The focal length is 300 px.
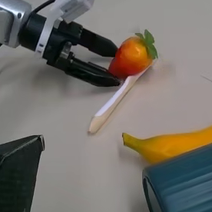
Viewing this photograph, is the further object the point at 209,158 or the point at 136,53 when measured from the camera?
the point at 136,53

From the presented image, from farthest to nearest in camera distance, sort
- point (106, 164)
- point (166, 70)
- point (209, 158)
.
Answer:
point (166, 70) → point (106, 164) → point (209, 158)

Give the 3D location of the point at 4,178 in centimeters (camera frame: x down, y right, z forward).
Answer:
(1.7, -2.4, 7.5)

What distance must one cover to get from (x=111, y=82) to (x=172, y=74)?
88 millimetres

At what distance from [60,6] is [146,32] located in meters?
0.113

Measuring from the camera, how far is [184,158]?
21.6 cm

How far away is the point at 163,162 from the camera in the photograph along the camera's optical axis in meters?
0.220

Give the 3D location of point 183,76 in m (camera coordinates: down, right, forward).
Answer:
(-0.041, 0.105, 0.412)

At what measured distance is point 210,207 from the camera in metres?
0.188

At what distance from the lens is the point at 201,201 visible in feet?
0.622

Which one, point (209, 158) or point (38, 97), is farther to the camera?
point (38, 97)

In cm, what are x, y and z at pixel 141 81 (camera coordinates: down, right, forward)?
(-3.3, 4.9, 41.5)

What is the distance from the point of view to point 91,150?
12.83 inches

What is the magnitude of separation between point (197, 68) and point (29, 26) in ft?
0.746

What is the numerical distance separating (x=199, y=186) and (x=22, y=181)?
141mm

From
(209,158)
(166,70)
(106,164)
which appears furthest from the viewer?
(166,70)

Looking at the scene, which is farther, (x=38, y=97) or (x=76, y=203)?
(x=38, y=97)

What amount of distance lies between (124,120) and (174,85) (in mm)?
92

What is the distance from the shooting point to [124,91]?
1.258 feet

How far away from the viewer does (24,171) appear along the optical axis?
0.088 metres

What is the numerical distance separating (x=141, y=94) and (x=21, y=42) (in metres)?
0.162

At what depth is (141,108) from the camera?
1.221 feet

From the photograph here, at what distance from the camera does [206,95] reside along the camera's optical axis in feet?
1.222
